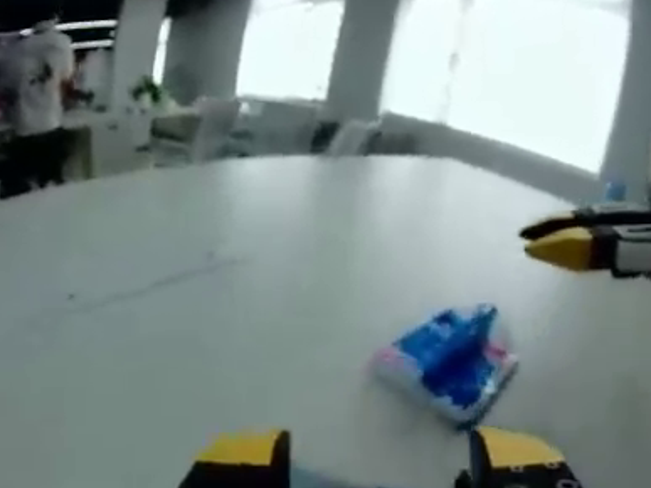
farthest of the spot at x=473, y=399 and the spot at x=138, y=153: The spot at x=138, y=153
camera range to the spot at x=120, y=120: 2.43 m
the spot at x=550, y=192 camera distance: 1.92 m
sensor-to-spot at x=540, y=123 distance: 1.89 m
